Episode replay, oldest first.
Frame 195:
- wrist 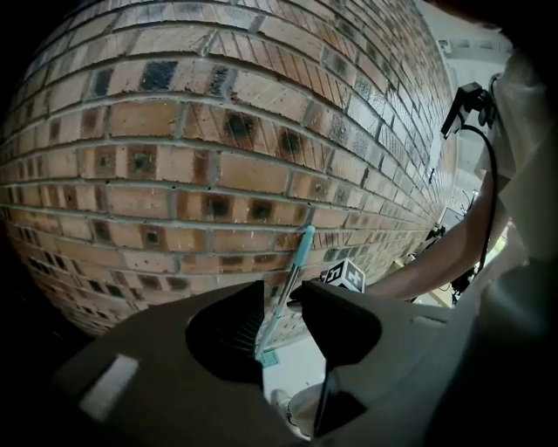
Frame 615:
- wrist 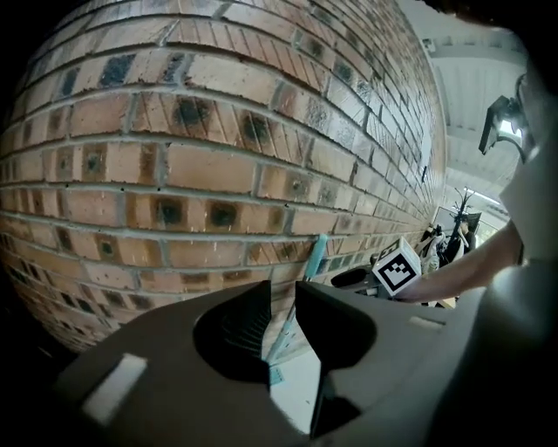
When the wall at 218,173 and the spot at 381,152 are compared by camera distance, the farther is the spot at 381,152.
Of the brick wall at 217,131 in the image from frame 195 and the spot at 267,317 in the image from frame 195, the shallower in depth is the brick wall at 217,131 in the image from frame 195.
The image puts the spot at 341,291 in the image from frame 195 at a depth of 68mm.
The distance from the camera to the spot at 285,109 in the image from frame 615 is 149mm.
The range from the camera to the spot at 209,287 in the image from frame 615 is 205mm.
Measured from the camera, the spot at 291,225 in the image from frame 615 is 231mm away.
